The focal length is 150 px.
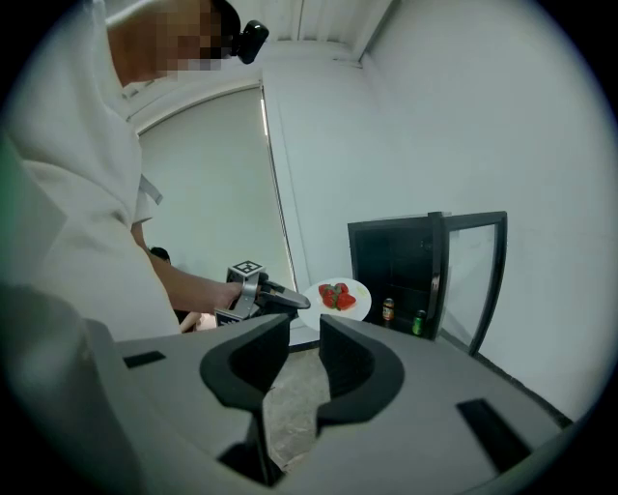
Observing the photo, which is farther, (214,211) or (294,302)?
(214,211)

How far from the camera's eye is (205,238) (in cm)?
108.6

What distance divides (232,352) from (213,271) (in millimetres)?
1360

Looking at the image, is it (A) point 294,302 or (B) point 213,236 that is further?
(B) point 213,236

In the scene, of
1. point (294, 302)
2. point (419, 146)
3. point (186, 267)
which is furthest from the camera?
point (186, 267)

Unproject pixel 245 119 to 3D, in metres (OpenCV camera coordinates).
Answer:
(-0.535, -1.063, 0.946)

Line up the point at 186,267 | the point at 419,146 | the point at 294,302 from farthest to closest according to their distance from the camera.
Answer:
the point at 186,267 > the point at 419,146 > the point at 294,302

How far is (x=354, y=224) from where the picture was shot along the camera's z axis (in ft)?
2.052

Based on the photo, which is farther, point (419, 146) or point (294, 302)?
point (419, 146)

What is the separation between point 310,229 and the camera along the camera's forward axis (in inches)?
41.12

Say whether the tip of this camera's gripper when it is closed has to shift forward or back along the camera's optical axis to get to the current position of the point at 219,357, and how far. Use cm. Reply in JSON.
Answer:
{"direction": "back", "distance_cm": 5.9}

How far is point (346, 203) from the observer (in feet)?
3.368

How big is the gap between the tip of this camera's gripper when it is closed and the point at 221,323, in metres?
0.201

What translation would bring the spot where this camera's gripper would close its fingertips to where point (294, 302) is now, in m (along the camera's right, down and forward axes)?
(-0.024, 0.064, 0.181)

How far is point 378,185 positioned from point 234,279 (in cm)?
112.9

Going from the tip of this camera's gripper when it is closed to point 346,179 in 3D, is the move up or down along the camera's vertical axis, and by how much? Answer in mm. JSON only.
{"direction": "up", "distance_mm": 536}

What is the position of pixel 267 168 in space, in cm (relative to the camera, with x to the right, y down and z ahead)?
(-31.6, -58.7, 102.1)

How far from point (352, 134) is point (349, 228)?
0.849 metres

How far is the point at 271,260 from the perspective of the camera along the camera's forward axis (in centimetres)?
115.0

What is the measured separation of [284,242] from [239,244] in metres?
0.365

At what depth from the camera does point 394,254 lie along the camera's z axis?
29.96 inches

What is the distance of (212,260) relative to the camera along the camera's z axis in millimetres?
1122

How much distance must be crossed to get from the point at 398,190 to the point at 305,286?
1.061 m

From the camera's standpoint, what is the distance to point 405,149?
0.952 metres

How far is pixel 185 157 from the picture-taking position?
952mm

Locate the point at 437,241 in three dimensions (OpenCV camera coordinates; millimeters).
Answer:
(365, -12, 335)

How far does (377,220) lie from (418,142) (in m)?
1.060
